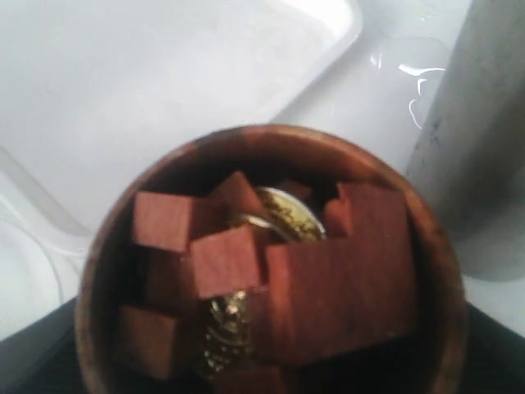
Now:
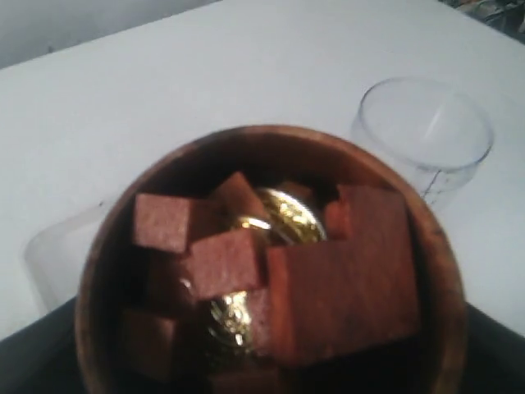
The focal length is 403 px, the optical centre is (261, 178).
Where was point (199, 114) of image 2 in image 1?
out of view
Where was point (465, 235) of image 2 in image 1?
out of view
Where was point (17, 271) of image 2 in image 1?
out of view
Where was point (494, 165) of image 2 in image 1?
out of view
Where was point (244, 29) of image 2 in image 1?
out of view
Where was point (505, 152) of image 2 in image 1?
out of view
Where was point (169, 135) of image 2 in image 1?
out of view
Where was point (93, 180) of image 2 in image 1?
out of view
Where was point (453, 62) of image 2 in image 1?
out of view
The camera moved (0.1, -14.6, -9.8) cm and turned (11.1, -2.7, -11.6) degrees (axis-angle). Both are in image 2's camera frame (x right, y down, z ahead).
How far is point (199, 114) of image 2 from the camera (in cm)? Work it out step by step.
Same point in image 1: out of view, so can't triangulate
Depth ~ 50.0 cm
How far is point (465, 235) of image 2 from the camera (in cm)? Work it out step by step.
Same point in image 1: out of view, so can't triangulate
Depth ~ 39.0 cm
